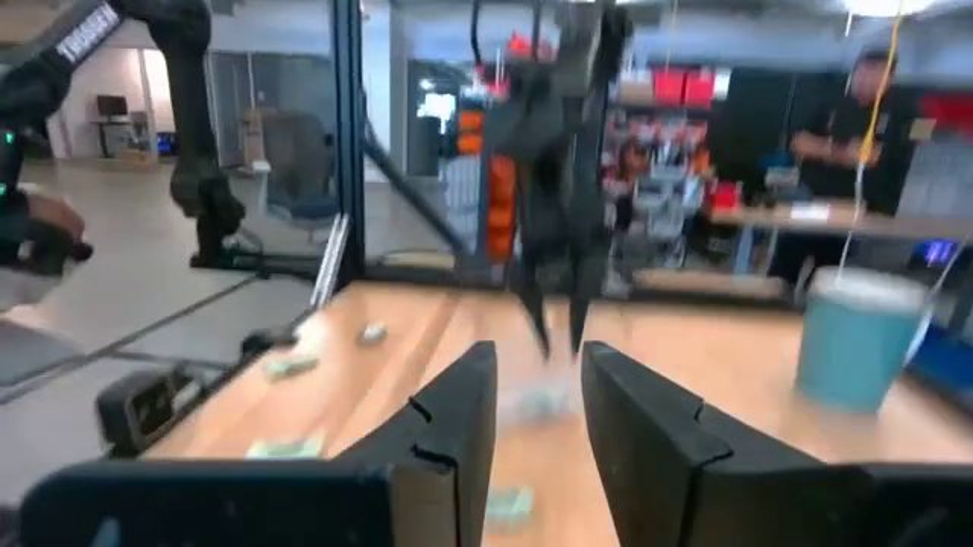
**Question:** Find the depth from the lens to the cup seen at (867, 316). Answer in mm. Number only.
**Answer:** 458

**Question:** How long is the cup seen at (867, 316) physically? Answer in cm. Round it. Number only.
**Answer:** 14

